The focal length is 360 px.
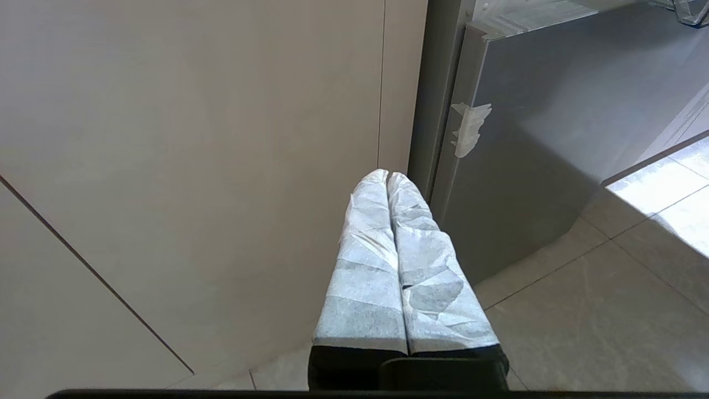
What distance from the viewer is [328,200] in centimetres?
63.7

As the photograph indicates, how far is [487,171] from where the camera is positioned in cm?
66.0

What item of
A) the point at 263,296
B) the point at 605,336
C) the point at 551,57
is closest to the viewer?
the point at 551,57

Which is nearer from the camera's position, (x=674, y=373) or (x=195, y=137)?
(x=195, y=137)

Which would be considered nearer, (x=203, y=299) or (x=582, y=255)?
(x=203, y=299)

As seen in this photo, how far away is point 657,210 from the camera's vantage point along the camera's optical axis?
4.208 feet

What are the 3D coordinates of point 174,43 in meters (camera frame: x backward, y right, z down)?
(-0.365, -0.182, -0.162)

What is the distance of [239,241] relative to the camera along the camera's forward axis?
0.602 meters

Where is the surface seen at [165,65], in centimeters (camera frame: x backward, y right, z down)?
(-37.5, -19.6, -14.3)

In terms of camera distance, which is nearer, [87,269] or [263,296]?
[87,269]

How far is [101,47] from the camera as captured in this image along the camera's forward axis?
1.112 ft

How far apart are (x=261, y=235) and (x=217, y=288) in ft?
0.468

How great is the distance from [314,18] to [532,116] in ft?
1.330

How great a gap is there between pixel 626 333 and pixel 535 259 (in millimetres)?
302

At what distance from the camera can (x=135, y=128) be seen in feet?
1.326

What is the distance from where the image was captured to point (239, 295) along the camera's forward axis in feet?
2.297

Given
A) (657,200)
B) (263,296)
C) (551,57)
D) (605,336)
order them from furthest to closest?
(657,200)
(605,336)
(263,296)
(551,57)

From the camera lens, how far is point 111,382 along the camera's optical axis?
0.692 m

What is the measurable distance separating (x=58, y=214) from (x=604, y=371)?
47.60 inches

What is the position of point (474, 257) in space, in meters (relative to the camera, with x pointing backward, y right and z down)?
(-0.921, 0.306, 0.139)

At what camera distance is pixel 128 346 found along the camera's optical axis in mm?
647

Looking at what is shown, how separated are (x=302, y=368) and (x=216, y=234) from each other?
551mm

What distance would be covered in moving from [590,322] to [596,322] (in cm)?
1.8
